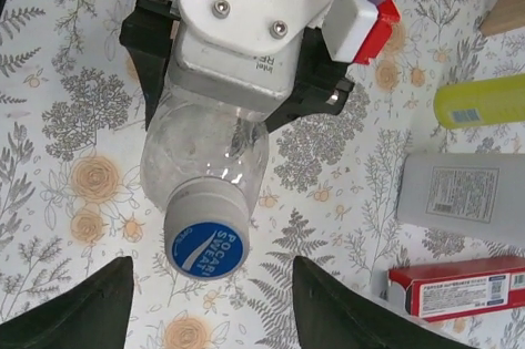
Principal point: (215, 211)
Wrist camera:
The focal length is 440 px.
**How would the fingertips need to move, in centimeters along the camera axes x forward, y right, z up, to reach the white bottle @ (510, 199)? Give x, y, z.**
(19.5, 23.6, 2.8)

